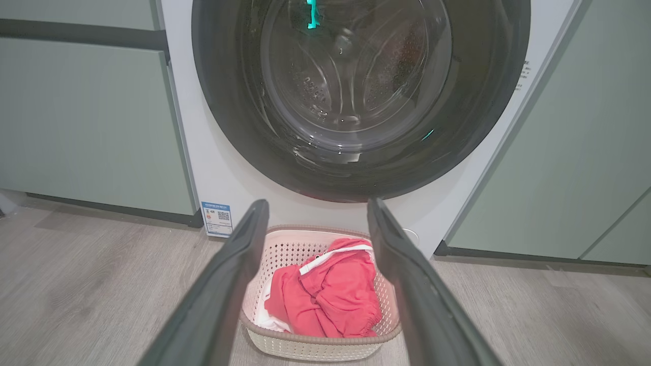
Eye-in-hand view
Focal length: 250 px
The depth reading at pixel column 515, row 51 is 34.5 cm.
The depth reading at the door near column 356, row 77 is 44.4 cm.
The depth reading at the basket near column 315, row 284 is 52.3 cm.
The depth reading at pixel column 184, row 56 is 40.4 cm.
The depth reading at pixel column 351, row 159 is 48.8 cm.
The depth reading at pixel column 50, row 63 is 42.9 cm.
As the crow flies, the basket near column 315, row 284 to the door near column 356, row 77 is 41.5 cm.
